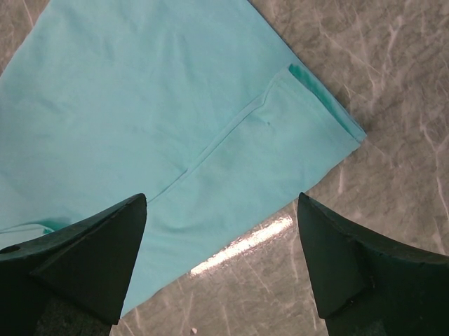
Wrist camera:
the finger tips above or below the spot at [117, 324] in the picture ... above
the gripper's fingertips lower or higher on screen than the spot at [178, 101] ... lower
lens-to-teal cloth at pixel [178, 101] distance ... 290 millimetres
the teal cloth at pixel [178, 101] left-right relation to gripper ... left
